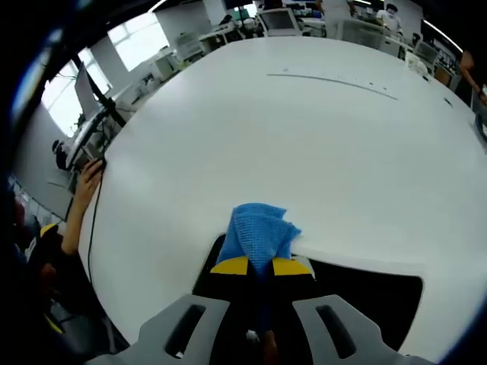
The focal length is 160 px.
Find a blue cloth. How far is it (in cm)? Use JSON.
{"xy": [259, 236], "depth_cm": 10.5}
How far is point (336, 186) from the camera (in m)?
0.148
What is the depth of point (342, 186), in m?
0.146
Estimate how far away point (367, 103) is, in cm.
19.8
